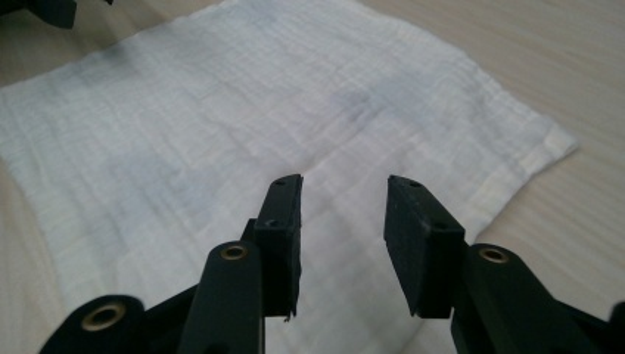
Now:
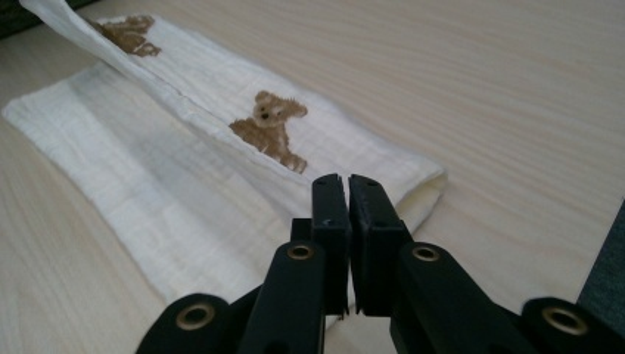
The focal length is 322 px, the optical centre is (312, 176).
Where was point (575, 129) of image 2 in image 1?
out of view
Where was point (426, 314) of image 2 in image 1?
on the gripper
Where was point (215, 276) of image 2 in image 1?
hidden
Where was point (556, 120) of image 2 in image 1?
out of view
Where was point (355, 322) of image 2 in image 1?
out of view
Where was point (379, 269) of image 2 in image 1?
on the gripper
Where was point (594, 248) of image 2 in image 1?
out of view
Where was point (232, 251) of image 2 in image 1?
hidden
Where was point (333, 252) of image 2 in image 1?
on the gripper
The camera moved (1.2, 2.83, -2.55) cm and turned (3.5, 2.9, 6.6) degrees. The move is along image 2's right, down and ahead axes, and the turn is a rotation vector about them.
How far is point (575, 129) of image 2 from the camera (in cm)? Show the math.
In image 1: out of view, so can't triangulate
Depth by eye ≈ 20.2 cm
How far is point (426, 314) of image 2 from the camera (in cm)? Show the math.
In image 1: it moves with the camera, so can't triangulate
Depth by eye ≈ 5.5 cm
